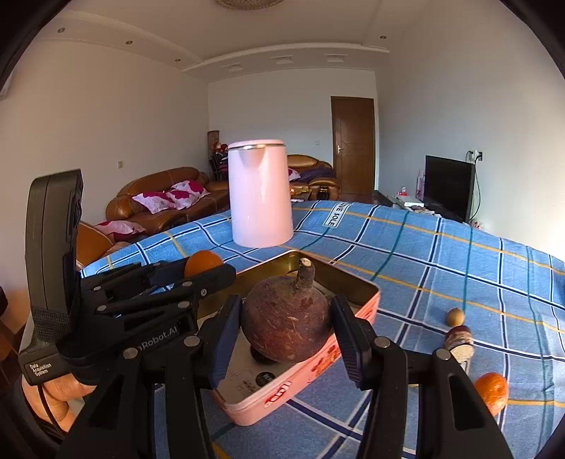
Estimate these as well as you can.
1. Do you see a reddish-brown stalked root anywhere? (Y/N)
Y
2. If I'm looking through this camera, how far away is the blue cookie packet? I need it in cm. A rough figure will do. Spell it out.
not in the image
